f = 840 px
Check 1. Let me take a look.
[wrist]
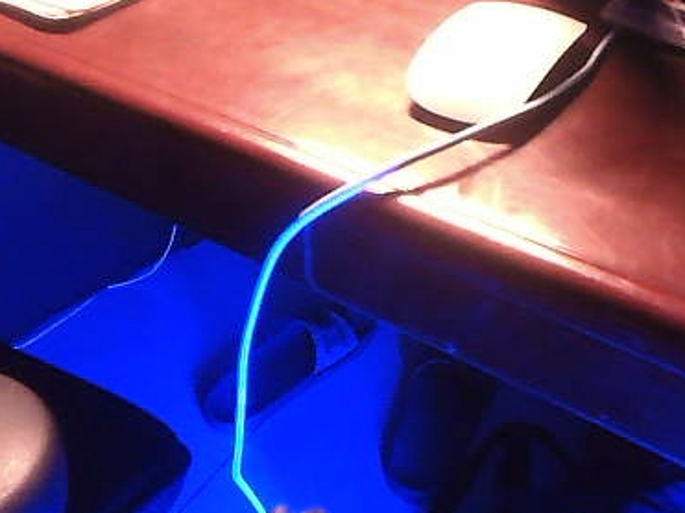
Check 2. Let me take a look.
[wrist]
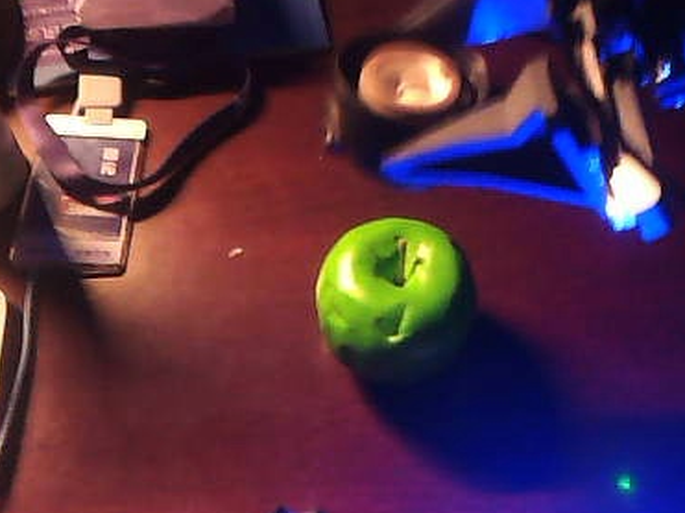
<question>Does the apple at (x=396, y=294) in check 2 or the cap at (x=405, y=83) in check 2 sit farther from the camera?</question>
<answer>Of the apple at (x=396, y=294) in check 2 and the cap at (x=405, y=83) in check 2, the one farther from the camera is the apple.</answer>
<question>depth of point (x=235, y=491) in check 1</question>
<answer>The camera sees point (x=235, y=491) in check 1 at a depth of 1126 mm.</answer>
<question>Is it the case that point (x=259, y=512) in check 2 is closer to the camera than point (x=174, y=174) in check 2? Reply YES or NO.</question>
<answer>YES</answer>
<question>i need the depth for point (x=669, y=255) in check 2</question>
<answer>Point (x=669, y=255) in check 2 has a depth from the camera of 485 mm.</answer>
